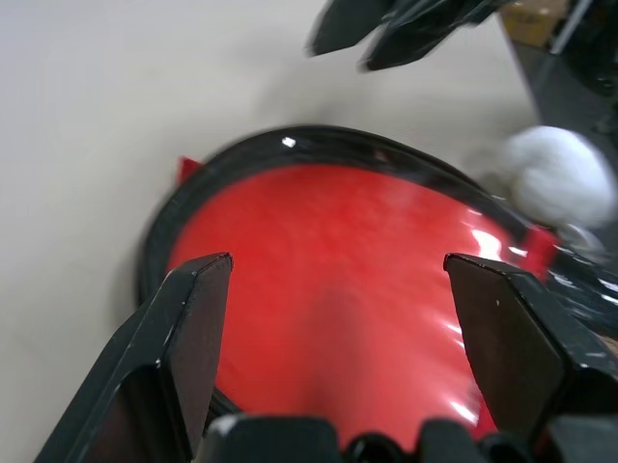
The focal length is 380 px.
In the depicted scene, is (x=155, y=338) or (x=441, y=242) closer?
(x=155, y=338)

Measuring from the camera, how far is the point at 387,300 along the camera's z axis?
0.183 m

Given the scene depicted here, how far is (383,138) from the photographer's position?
0.796ft

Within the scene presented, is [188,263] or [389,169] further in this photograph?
[389,169]

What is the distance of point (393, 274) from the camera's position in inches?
7.65

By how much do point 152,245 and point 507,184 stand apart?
9.31 inches

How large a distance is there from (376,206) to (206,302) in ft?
0.521

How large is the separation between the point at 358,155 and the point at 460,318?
0.528 feet

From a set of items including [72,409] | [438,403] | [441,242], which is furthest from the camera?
[441,242]

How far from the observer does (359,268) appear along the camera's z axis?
19.3 centimetres

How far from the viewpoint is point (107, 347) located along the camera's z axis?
0.206ft

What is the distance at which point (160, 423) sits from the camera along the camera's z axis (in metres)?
0.061

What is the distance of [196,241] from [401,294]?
3.99 inches

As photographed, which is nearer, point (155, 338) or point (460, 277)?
point (155, 338)

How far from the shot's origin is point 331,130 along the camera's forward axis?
236 mm

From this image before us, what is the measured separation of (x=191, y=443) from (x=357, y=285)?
12.8cm

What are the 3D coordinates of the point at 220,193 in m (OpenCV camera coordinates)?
(-0.046, -0.021, 0.200)

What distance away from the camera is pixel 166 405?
0.198ft

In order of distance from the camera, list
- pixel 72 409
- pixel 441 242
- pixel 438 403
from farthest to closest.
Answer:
pixel 441 242 > pixel 438 403 > pixel 72 409

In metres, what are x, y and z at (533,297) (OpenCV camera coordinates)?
(0.042, 0.012, 0.070)

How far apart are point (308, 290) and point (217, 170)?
82 millimetres

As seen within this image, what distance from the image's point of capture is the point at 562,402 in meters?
0.060

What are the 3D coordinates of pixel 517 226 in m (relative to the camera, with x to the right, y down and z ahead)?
(0.123, -0.005, 0.223)
